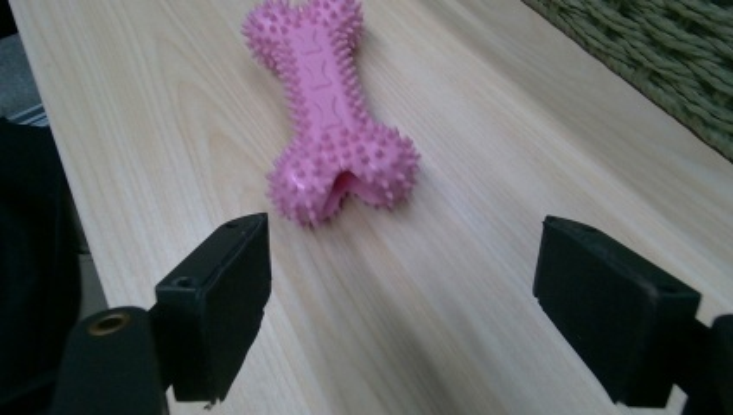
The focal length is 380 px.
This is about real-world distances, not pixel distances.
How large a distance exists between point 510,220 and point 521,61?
3.39 inches

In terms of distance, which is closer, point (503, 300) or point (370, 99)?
point (503, 300)

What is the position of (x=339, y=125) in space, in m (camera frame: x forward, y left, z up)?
(0.144, 0.010, 0.031)

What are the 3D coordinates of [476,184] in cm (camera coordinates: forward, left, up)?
(16.0, -4.7, 1.0)

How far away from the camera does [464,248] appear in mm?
149

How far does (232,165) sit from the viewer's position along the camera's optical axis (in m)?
0.175

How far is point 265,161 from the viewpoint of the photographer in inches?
6.85

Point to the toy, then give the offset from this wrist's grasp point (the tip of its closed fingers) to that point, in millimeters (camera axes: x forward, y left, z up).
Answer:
(334, 130), offset (31, 21, 36)

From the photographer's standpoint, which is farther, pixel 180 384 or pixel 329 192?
pixel 329 192

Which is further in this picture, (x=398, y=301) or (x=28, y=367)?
(x=28, y=367)

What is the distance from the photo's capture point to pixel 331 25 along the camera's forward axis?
0.170 metres

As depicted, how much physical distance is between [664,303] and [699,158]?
5.28 inches

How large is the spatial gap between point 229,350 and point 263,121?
0.134 m

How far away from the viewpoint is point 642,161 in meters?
0.156

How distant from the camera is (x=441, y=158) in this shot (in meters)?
0.167

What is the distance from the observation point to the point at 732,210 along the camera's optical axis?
14.5cm

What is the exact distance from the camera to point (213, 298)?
66mm

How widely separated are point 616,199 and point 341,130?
4.48 inches
